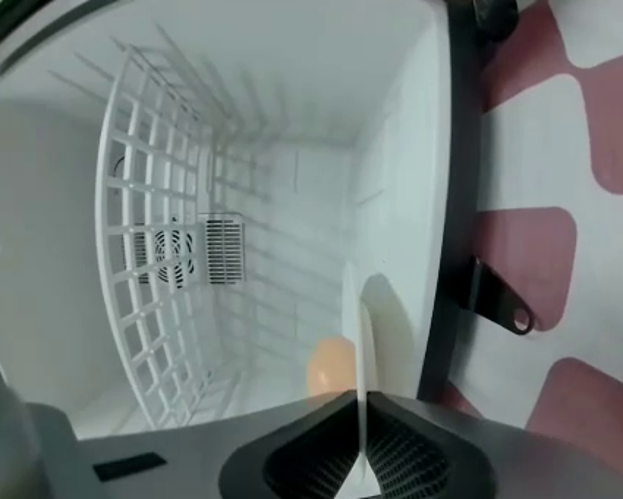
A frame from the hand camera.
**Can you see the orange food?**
yes

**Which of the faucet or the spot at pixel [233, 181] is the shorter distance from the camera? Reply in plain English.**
There isn't a faucet in this view.

